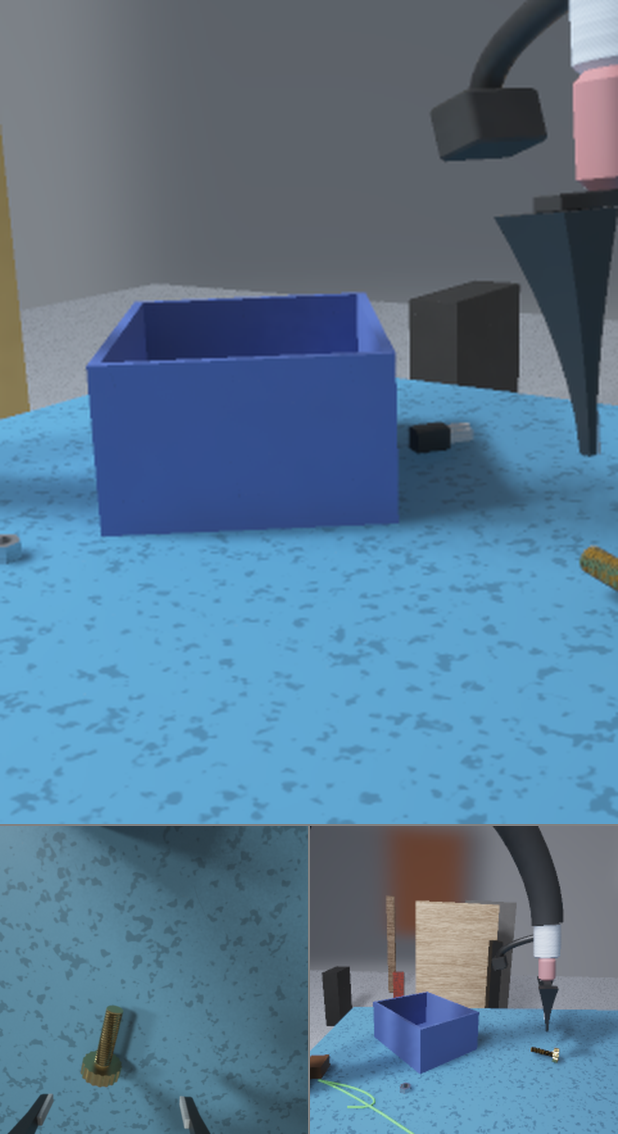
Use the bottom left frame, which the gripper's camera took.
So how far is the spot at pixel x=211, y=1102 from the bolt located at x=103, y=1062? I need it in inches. Roughly 4 inches.
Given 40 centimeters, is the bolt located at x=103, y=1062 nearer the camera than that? Yes
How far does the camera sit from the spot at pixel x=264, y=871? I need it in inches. The depth is 6 inches.
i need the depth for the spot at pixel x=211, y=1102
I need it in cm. Looks like 22 centimeters.
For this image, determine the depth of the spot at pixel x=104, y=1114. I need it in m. Roughly 0.22 meters from the viewpoint.
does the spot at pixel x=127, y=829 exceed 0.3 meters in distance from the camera No
